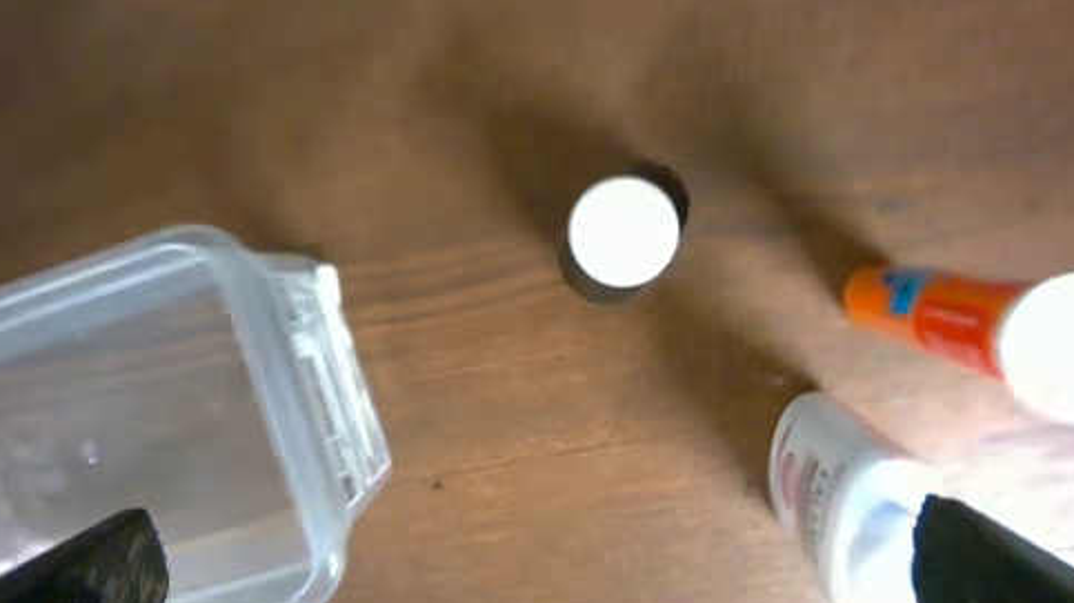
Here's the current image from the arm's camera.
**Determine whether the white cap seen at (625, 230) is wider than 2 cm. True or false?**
true

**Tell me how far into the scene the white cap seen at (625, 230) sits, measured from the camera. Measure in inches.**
In this image, the depth of the white cap seen at (625, 230) is roughly 7.8 in.

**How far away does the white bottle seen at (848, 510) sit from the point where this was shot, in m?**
The white bottle seen at (848, 510) appears at a camera distance of 0.212 m.

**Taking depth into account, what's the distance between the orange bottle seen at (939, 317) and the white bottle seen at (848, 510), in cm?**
The estimated distance from the white bottle seen at (848, 510) to the orange bottle seen at (939, 317) is 6.2 cm.

